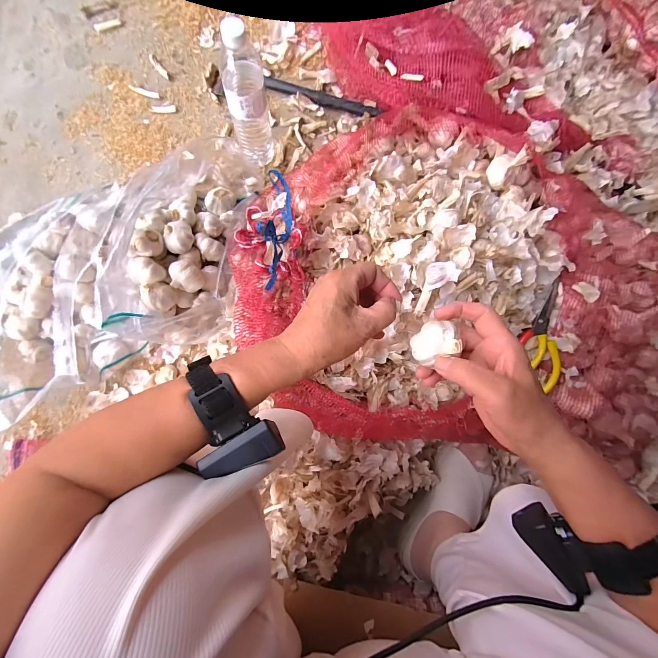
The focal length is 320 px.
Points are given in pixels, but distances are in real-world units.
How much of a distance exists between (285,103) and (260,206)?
249mm

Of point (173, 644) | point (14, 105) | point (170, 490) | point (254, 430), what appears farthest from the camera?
point (14, 105)

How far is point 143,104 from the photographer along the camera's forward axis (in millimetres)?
637

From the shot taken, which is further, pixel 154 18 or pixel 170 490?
pixel 154 18

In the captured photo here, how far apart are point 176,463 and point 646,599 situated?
36.6 centimetres

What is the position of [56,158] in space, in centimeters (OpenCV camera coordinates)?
(-53.4, -33.1, 62.4)

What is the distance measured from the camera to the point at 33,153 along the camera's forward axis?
62.3cm

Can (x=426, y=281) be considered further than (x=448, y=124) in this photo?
No

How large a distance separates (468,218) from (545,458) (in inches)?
14.25

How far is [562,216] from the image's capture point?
19.74 inches

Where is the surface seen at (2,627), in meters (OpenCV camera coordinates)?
(-0.150, 0.138, 0.135)

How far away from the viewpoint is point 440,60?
1.785ft

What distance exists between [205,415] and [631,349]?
65.7 cm

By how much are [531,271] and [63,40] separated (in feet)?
3.199

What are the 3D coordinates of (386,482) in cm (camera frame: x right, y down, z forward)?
(9.0, 24.6, 50.4)

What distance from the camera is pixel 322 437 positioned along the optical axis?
46.1 cm

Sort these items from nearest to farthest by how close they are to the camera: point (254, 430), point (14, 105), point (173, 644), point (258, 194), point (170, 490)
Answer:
point (173, 644), point (170, 490), point (254, 430), point (258, 194), point (14, 105)

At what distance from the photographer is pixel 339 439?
485mm

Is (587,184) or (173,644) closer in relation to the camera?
(173,644)

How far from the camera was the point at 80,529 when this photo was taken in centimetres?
19.1

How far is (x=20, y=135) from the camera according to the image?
24.57 inches

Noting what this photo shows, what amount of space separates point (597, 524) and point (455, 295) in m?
0.320

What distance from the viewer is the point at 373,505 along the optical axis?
1.540 ft
